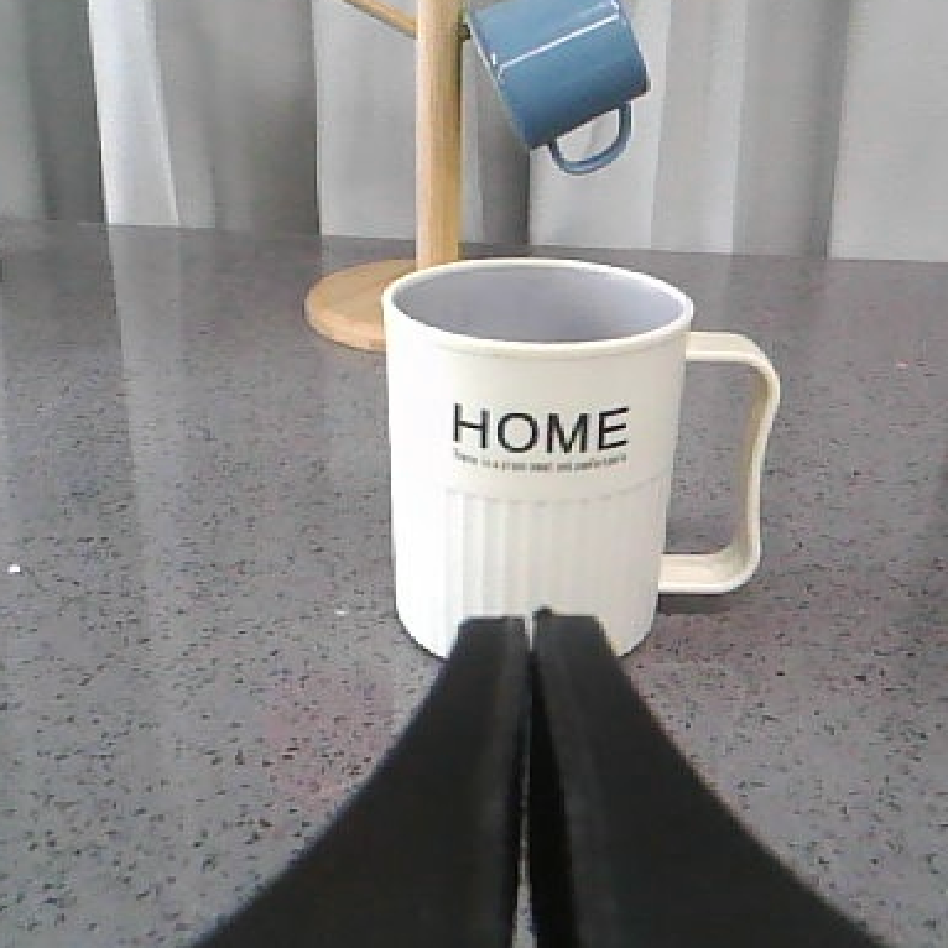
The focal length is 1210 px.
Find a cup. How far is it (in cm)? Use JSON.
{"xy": [535, 370], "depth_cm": 28.6}
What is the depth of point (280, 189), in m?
0.80
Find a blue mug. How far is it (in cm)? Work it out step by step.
Position in the image: (563, 55)
Edge pixels: (504, 102), (637, 47)
Size in pixels = √((637 − 504)² + (102 − 47)²) = 144 px
True size ≈ 6.6 cm
Distance from the camera = focal length × true size / size in pixels = 1210 × 6.6 / 144 = 55.5 cm
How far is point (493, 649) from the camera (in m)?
0.10
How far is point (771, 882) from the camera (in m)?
0.07
